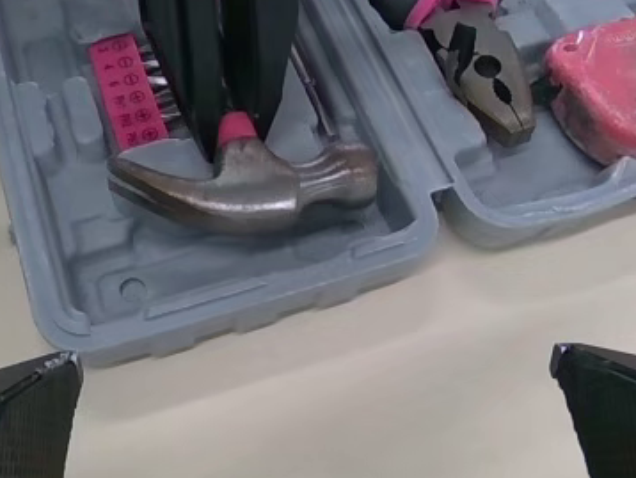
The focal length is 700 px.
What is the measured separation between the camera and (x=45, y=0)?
254 millimetres

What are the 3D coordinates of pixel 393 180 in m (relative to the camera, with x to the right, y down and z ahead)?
(0.023, -0.017, 0.221)

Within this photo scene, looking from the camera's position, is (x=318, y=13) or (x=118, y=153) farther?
(x=318, y=13)

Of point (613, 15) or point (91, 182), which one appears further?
point (613, 15)

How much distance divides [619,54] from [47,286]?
0.655 feet

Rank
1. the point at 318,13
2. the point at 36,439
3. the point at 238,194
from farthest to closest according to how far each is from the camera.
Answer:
the point at 318,13 → the point at 238,194 → the point at 36,439

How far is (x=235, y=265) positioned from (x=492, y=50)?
11.7cm

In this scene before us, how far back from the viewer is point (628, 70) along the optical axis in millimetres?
245

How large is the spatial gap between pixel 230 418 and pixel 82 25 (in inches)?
5.55

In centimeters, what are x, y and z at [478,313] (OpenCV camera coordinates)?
(4.9, 2.3, 22.0)

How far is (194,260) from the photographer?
0.681ft

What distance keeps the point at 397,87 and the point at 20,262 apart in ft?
0.435

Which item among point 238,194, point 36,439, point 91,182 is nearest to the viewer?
point 36,439

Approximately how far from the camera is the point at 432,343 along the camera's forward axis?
0.213 m

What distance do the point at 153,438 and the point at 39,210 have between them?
0.249ft

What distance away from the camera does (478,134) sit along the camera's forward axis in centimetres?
23.4

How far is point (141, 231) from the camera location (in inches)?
8.28

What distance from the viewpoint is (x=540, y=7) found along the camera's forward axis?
26.7cm

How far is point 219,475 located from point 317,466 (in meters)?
0.027

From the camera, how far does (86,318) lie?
0.189 meters

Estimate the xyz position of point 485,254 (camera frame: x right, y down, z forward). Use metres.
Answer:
(0.053, 0.006, 0.231)

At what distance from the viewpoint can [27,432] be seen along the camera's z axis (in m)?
0.077
